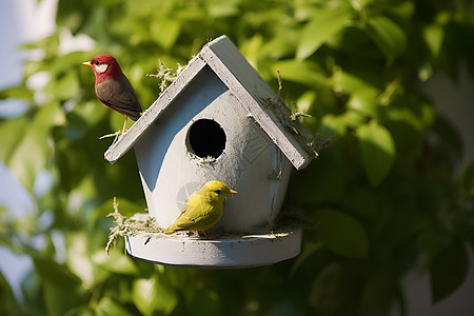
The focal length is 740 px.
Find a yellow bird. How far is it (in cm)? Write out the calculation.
Position in the image: (201, 209)
Opposite edges: (166, 234), (226, 185)
Apparent span = √((226 − 166)² + (234 − 185)²) = 77 px
Real span ≈ 8.9 cm
Distance = focal length × real span / apparent span = 740 × 8.9 / 77 = 85.5 cm
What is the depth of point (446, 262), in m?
1.178
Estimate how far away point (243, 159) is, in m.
0.895
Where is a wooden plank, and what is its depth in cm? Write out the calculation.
Position in the image: (256, 98)
Opposite edges: (212, 42), (307, 164)
Apparent span = √((307 − 212)² + (164 − 42)²) = 155 px
Real span ≈ 17.9 cm
Distance = focal length × real span / apparent span = 740 × 17.9 / 155 = 85.5 cm
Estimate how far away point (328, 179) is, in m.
1.058
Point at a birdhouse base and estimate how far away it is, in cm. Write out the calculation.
Position in the image: (216, 250)
Opposite edges: (127, 250), (300, 248)
Apparent span = √((300 − 127)² + (250 − 248)²) = 173 px
Real span ≈ 20.2 cm
Distance = focal length × real span / apparent span = 740 × 20.2 / 173 = 86.4 cm
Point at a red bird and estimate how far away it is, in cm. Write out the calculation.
Position in the image: (114, 87)
Opposite edges: (96, 56), (134, 120)
Apparent span = √((134 − 96)² + (120 − 56)²) = 74 px
Real span ≈ 8.5 cm
Distance = focal length × real span / apparent span = 740 × 8.5 / 74 = 85.0 cm
